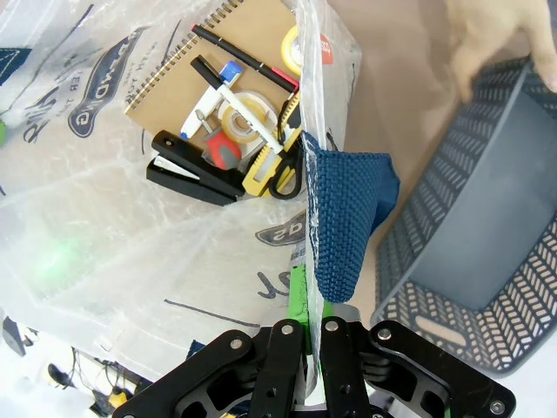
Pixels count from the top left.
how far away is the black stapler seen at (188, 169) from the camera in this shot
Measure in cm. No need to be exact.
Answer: 34
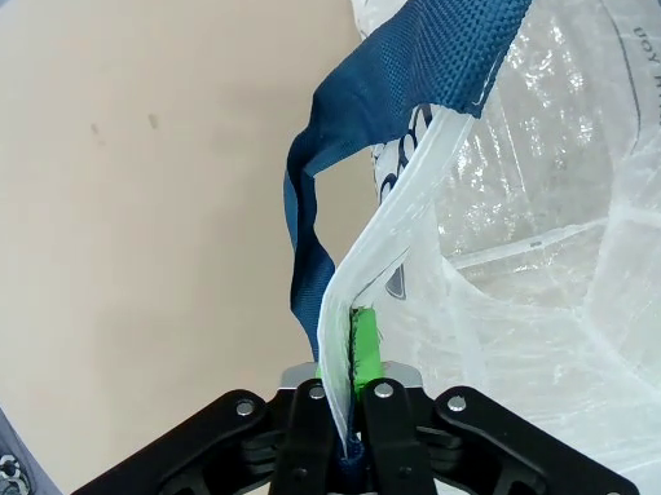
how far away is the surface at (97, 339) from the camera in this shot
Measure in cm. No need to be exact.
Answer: 42
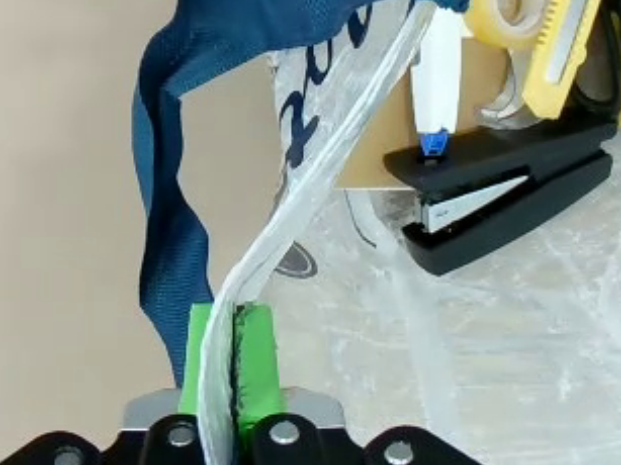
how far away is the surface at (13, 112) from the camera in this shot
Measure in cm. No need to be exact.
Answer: 35
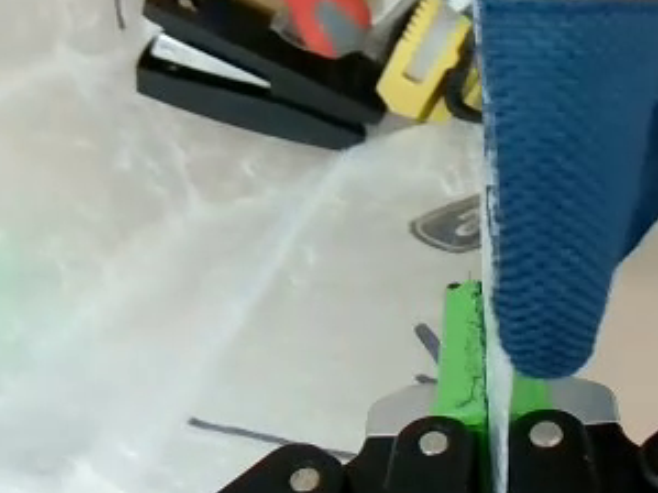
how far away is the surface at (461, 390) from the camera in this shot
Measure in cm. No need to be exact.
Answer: 13
